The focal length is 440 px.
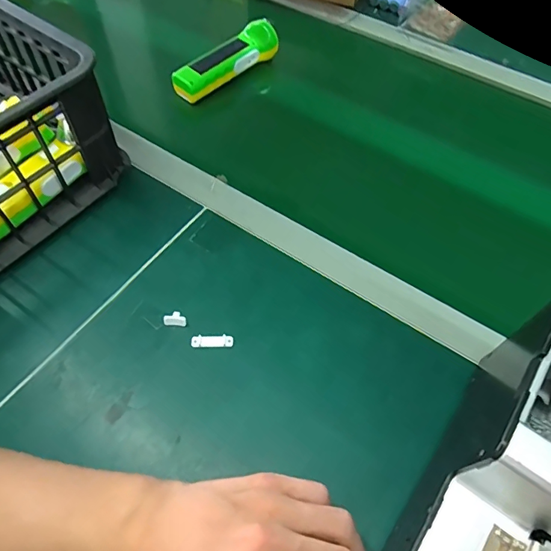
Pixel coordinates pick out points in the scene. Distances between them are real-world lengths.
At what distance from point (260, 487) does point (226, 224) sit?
10.73 inches

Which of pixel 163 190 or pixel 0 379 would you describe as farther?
pixel 163 190

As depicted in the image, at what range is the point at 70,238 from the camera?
45.0cm

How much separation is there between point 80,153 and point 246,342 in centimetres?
25.8

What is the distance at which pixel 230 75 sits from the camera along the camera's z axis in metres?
0.619

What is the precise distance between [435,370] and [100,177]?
401 millimetres

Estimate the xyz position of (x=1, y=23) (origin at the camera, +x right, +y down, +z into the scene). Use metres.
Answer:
(-0.291, -0.267, 0.465)

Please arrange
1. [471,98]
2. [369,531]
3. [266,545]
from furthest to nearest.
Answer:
[471,98]
[369,531]
[266,545]

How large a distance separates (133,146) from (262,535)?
0.439 meters

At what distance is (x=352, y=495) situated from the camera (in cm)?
34.2

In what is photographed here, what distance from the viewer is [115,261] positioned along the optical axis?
43.5 cm

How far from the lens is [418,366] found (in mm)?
390

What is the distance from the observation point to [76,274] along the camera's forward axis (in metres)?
0.431

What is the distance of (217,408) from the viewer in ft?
1.207

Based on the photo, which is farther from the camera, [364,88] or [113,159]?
[364,88]

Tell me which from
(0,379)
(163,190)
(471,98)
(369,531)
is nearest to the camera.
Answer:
(369,531)

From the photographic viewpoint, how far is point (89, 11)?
1.003 meters

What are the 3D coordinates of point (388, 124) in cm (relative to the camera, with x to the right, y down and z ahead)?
(27.0, -36.1, 104.9)

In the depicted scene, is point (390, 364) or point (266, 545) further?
point (390, 364)

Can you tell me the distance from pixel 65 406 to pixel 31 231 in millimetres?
191

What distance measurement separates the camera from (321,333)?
410mm

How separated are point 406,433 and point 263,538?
0.161m

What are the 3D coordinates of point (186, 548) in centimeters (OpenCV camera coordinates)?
(-5.2, 16.1, 25.9)
